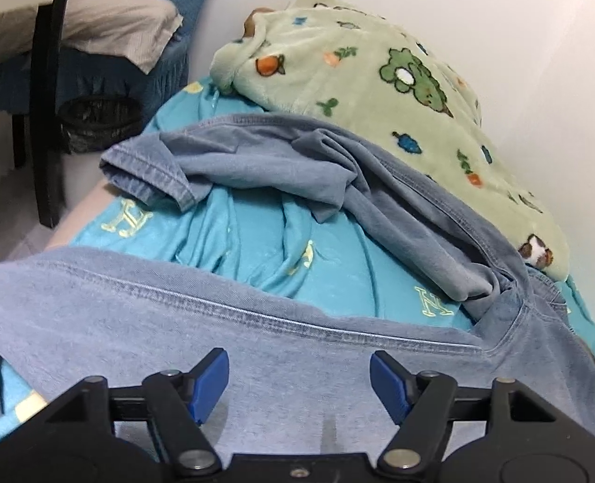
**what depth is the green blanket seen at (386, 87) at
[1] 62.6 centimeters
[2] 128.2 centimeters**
1

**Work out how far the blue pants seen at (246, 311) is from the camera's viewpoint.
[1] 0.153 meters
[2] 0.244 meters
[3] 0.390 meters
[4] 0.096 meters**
2

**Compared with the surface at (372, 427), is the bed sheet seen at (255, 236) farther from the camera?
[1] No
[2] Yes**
2

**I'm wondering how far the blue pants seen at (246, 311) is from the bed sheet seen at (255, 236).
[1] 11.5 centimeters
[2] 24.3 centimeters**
1

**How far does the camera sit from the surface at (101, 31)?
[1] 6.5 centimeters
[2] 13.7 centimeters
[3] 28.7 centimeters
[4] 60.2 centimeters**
4

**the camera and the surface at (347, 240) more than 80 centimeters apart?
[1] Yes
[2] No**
2

